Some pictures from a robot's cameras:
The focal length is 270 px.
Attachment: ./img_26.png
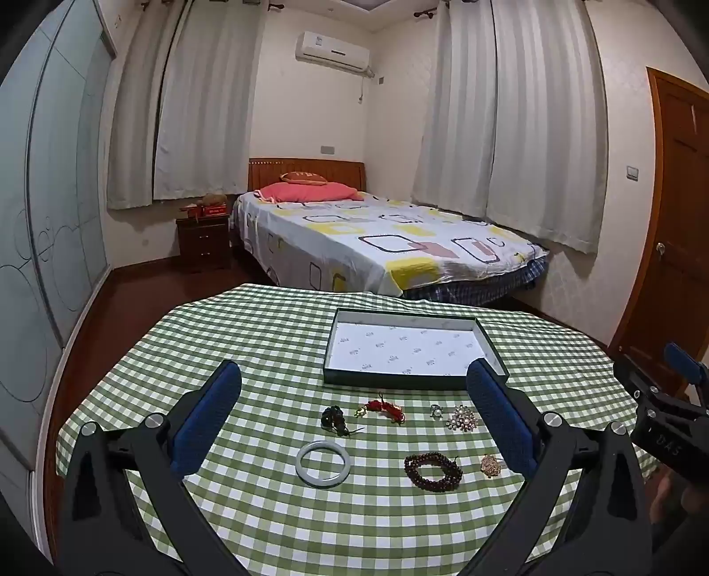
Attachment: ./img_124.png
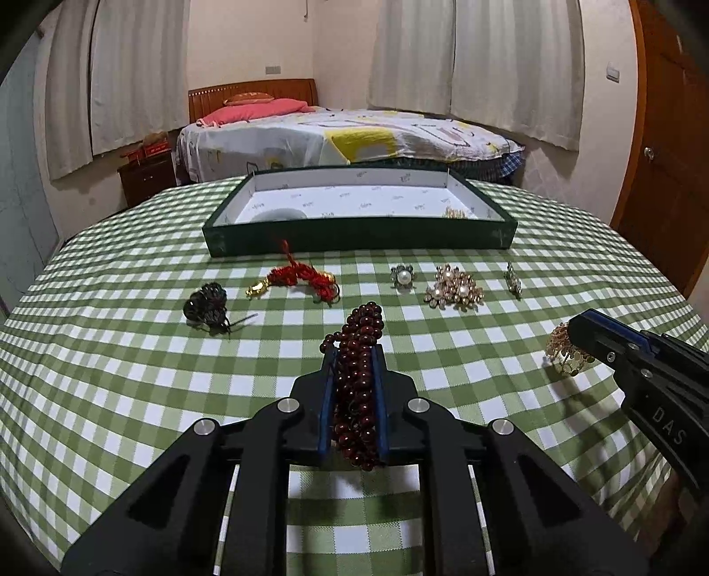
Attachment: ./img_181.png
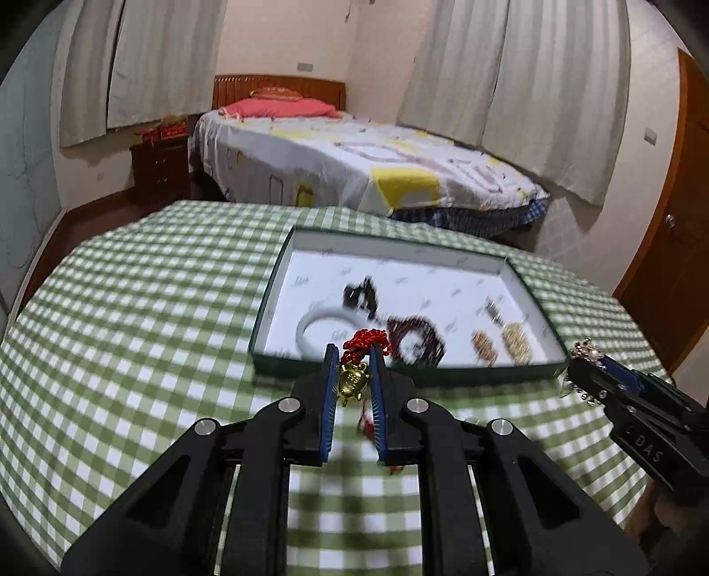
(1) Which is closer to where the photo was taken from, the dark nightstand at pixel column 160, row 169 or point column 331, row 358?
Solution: Measured from the camera, the closer of the dark nightstand at pixel column 160, row 169 and point column 331, row 358 is point column 331, row 358.
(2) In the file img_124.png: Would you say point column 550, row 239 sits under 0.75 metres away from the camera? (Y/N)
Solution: Y
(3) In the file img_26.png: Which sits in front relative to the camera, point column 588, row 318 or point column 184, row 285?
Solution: Between point column 588, row 318 and point column 184, row 285, the lens is nearest to point column 588, row 318.
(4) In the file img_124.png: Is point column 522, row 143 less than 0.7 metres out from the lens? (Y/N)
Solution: N
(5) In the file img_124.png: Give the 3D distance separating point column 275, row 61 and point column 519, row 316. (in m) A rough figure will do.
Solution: Point column 275, row 61 and point column 519, row 316 sit about 3.0 metres from each other.
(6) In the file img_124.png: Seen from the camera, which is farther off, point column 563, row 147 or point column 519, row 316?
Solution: Between point column 519, row 316 and point column 563, row 147, the one that lies farther from the camera is point column 563, row 147.
